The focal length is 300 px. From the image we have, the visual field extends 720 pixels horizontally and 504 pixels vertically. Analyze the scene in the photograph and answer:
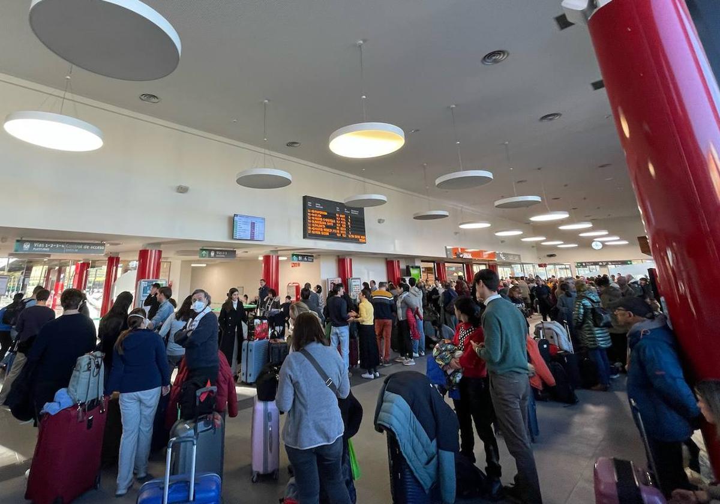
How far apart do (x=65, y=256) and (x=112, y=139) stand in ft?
10.8

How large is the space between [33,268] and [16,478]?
433 inches

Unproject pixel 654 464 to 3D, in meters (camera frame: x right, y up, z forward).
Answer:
(1.76, -1.27, 1.78)

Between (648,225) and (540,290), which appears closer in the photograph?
(648,225)

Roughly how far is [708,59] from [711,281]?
1043 mm

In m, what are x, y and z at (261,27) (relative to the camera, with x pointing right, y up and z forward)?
(-1.34, 3.07, 4.08)

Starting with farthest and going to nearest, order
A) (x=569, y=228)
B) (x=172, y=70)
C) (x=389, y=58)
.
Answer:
(x=569, y=228) → (x=389, y=58) → (x=172, y=70)

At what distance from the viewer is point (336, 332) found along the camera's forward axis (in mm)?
5578

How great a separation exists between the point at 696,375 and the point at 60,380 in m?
4.36

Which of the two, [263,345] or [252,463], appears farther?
[263,345]

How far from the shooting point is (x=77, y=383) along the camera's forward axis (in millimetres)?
2447

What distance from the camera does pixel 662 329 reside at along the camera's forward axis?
1502 mm

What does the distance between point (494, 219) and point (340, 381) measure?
57.2 ft

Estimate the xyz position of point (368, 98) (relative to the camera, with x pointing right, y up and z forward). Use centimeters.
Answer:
(17, 298, 579)

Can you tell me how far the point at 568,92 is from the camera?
5984 mm

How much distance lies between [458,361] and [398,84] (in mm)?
4948

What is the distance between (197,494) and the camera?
178 centimetres

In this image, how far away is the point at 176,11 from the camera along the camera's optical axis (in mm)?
3758

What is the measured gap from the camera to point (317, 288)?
8.30 metres

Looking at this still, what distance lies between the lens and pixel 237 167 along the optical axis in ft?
23.8

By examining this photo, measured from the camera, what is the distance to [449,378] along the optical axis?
2457 mm

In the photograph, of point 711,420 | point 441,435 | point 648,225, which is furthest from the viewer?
point 441,435

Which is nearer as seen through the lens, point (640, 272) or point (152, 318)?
point (152, 318)
